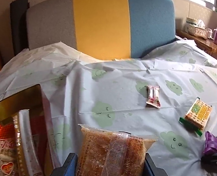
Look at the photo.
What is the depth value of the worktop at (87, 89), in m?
0.323m
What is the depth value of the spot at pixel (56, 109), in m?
0.272m
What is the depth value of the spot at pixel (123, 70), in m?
0.404m
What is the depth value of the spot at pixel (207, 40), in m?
0.972m
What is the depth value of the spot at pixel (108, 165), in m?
0.087m
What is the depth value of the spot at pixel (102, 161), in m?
0.090m
